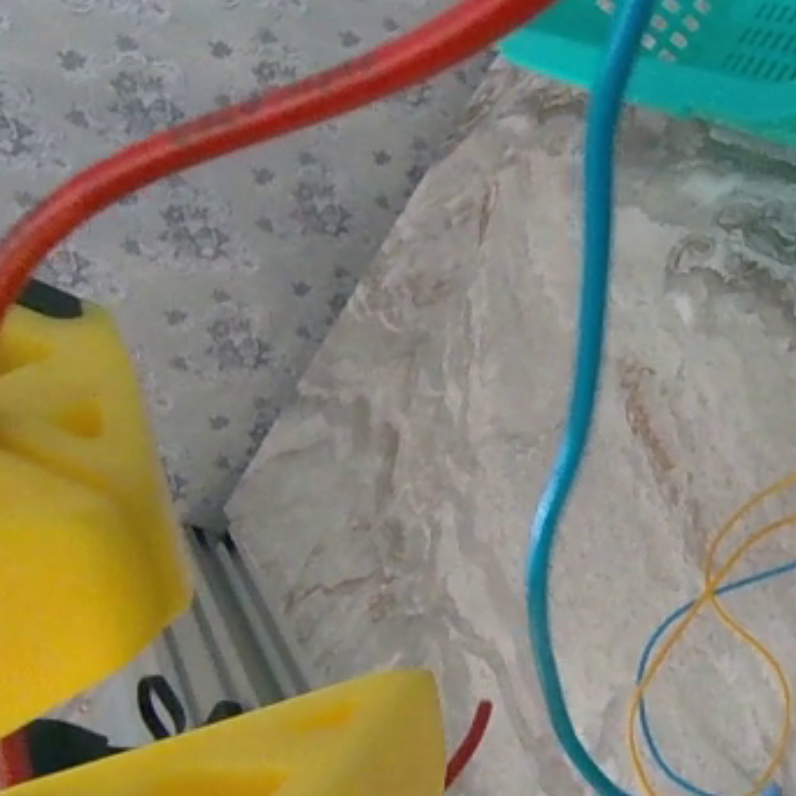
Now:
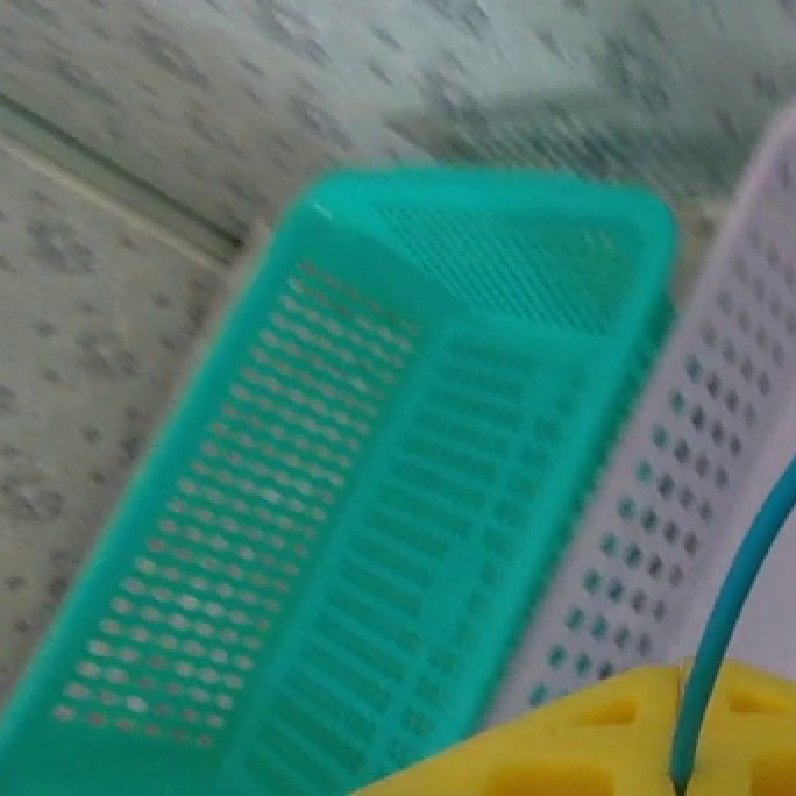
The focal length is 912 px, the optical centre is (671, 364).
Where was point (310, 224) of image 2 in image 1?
out of view
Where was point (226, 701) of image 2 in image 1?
[693, 24]
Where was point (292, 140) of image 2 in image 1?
out of view
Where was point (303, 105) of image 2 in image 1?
out of view
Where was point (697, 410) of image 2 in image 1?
out of view
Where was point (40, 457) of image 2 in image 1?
out of view
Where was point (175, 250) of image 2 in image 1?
out of view
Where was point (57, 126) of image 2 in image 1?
out of view
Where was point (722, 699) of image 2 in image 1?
on the gripper
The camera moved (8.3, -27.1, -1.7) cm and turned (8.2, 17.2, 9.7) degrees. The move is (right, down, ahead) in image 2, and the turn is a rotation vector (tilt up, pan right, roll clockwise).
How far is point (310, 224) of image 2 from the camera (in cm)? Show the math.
Same point in image 1: out of view, so can't triangulate
Depth ≈ 47.6 cm
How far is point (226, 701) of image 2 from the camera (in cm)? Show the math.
Same point in image 1: (693, 24)
Lens distortion: small
Without the rotation = (693, 24) rotated by (-8.2, -17.2, -9.7) degrees = (370, 179)
Parallax in y = 179 − 701 = -522 px
Pixels from centre = 179 − 364 = -185 px
Depth = (focal length × move down − pixels from centre × move ahead) ÷ parallax = (912 × (-27.1) − (-185) × (-1.7)) ÷ (-522) = (-24715.2 − 314.5) ÷ (-522) = -25029.7 ÷ (-522) = 47.9 cm
